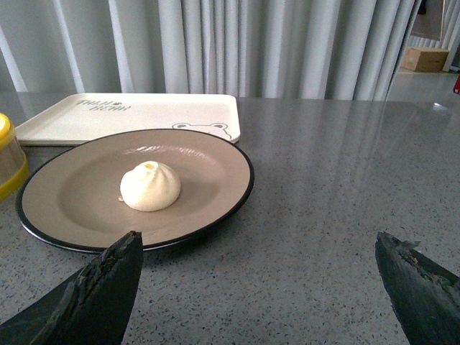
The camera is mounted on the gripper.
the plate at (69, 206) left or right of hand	left
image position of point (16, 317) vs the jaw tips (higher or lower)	lower
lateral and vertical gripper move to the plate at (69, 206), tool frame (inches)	6.3 left and 3.5 down
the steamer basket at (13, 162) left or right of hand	left
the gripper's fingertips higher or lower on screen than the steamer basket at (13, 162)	lower
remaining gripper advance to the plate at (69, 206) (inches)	5.6
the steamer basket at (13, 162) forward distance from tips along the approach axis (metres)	0.234
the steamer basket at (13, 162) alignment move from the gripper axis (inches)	10.9 left and 3.6 down
